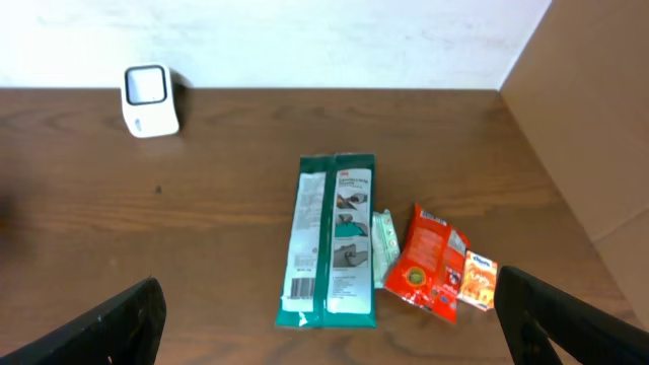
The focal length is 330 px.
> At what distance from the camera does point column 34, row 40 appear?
61.7 cm
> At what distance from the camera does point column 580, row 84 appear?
59.3 cm
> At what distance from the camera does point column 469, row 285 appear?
48.3 cm
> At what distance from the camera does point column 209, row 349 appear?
43.6 cm
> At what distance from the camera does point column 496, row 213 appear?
60.0 cm
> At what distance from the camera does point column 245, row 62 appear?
69.4 cm
